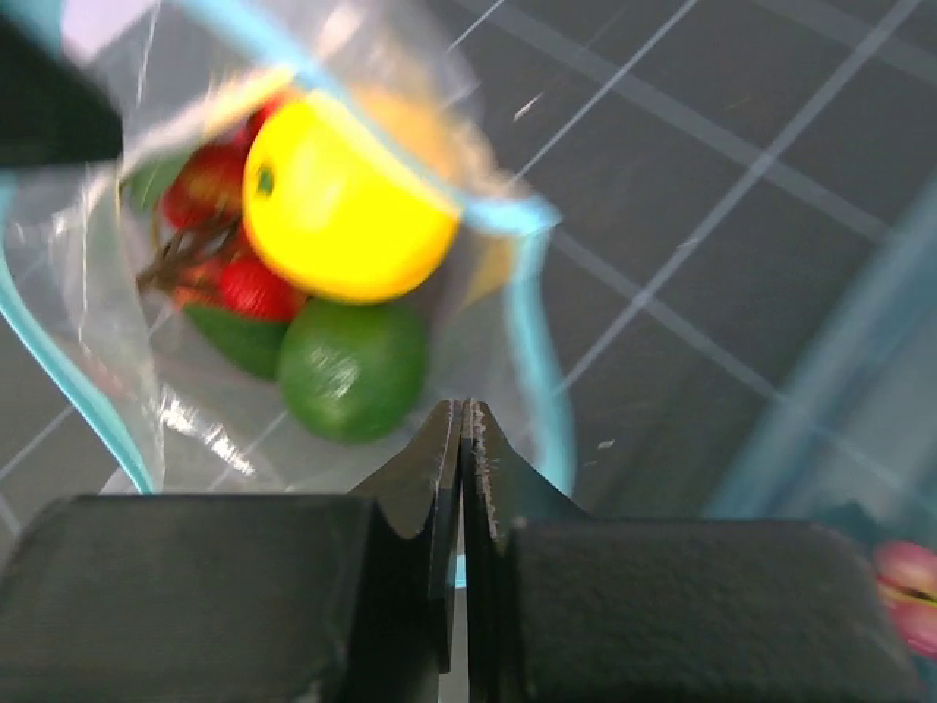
Q: narrower than 4 cm, the lemon near (346, 223)? (Y/N)
A: N
